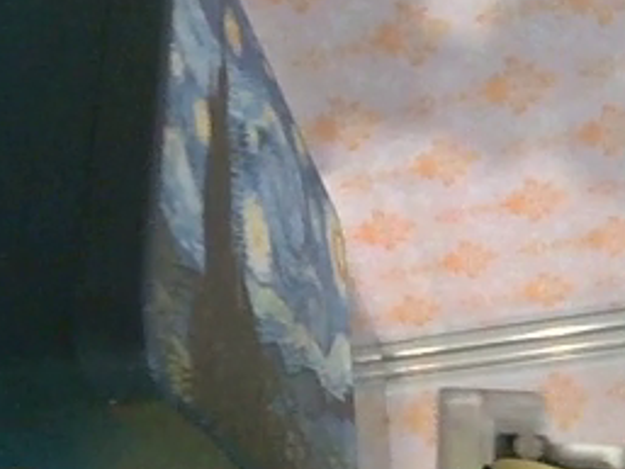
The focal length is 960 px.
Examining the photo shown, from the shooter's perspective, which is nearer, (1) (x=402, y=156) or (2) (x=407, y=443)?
(1) (x=402, y=156)

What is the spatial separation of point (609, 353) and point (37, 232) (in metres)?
0.836

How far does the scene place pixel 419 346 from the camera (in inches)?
37.86

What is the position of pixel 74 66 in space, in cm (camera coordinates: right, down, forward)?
(-5.1, -3.6, 19.8)

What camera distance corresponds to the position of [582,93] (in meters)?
0.683

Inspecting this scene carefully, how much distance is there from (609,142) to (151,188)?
24.05 inches

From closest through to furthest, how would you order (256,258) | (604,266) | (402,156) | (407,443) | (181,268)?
(181,268), (256,258), (402,156), (604,266), (407,443)

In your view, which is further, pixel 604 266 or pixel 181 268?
pixel 604 266

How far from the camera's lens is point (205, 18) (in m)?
0.223

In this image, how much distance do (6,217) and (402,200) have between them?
612 mm

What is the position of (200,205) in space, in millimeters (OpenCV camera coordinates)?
(-23, -6, 199)

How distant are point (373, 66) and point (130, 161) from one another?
0.487 m

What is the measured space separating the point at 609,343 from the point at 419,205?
272mm

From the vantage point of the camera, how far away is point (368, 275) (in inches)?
34.24

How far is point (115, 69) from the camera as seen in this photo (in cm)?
19.4

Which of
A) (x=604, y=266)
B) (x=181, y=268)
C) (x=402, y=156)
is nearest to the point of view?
(x=181, y=268)

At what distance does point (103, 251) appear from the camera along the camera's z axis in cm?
17.1

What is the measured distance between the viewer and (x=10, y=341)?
6.64 inches

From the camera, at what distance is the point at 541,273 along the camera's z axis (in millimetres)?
878

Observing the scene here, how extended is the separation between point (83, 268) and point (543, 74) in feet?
1.791

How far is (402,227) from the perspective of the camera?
81.0 cm

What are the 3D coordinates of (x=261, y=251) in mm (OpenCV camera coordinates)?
(-13, 4, 239)
